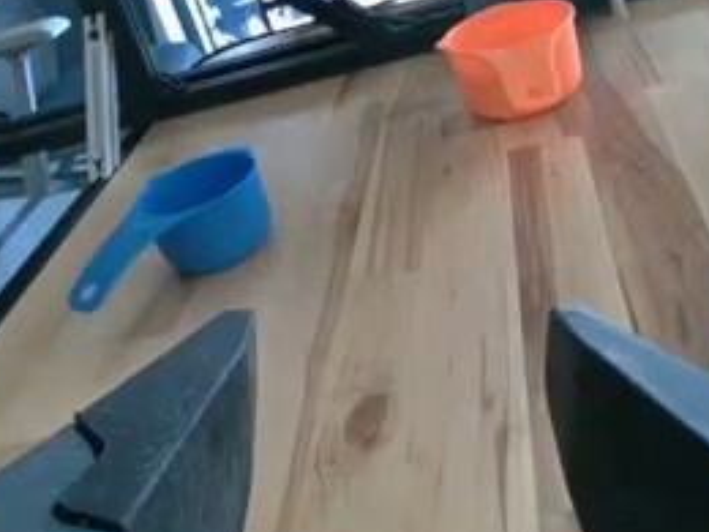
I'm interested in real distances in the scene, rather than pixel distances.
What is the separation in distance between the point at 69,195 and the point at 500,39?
357 mm

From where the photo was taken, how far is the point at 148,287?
521 millimetres

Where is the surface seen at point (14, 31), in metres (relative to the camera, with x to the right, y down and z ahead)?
(-0.704, -0.486, 1.777)

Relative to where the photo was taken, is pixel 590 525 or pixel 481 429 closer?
pixel 590 525

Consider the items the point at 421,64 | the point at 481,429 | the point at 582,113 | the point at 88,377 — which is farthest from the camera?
the point at 421,64

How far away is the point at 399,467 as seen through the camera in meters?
0.34

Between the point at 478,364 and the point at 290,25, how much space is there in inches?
21.89

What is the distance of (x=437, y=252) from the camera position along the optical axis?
18.13 inches

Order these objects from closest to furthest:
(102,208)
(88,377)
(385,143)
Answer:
(88,377) → (385,143) → (102,208)

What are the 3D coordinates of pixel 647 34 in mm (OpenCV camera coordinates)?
(208, -165, 622)

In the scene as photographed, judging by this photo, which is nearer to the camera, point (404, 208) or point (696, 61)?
point (404, 208)

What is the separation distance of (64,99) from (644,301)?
2.143 feet

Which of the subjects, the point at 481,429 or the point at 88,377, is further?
the point at 88,377

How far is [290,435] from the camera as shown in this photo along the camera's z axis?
37.4 centimetres

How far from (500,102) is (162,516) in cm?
52.0

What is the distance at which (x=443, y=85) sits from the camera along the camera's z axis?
65.4 centimetres

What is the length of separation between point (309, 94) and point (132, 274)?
261mm

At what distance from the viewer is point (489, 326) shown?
0.40 meters

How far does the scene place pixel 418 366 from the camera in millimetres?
385

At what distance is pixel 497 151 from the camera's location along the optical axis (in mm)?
538

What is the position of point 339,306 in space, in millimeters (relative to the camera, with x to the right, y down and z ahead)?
(-8, 19, 443)

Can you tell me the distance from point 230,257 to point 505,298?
0.566 feet

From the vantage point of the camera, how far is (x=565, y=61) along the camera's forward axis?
554 millimetres
